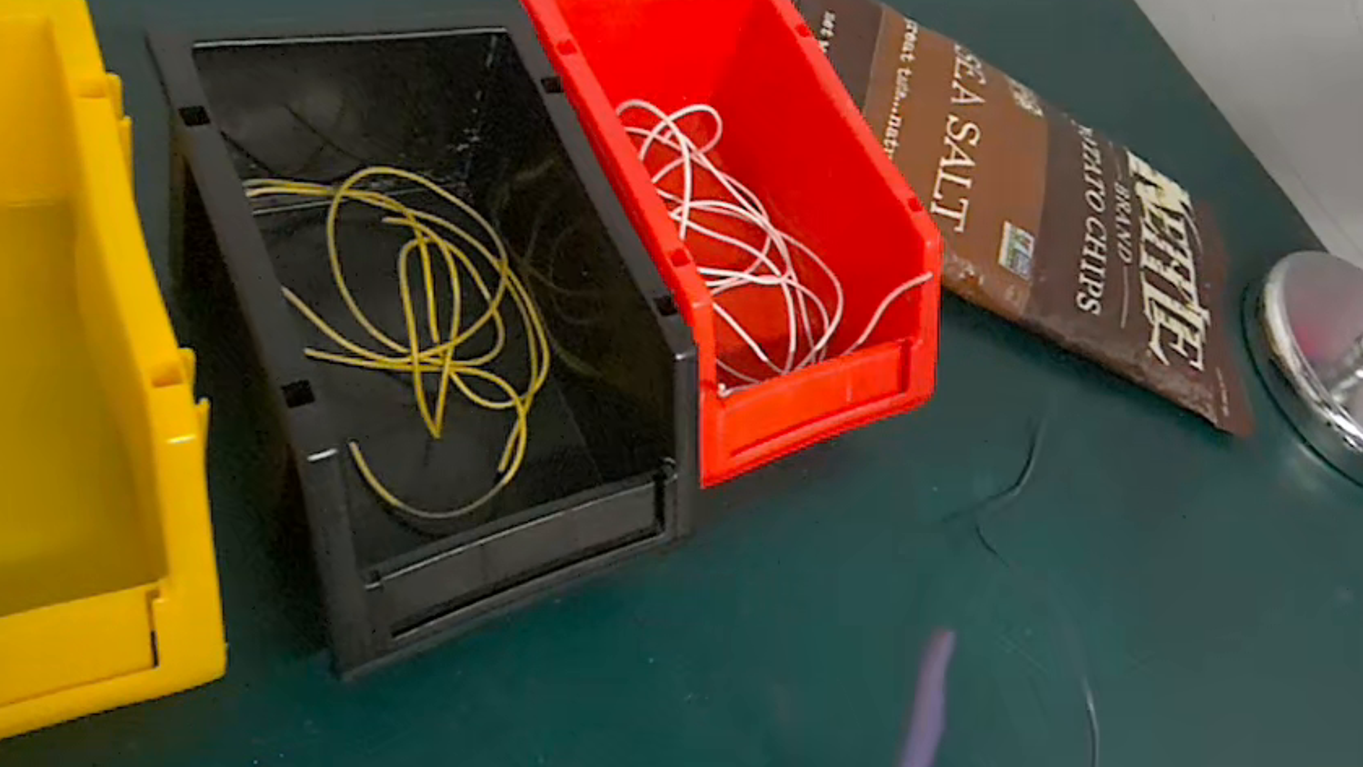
<question>Suppose the black bin at (444,103) moved straight down the image without any sideways drift. Would it end up in the left half of the frame?</question>
<answer>yes</answer>
<question>Because of the black bin at (444,103), which side of the frame is the risky lane, left or right?</question>
<answer>left</answer>
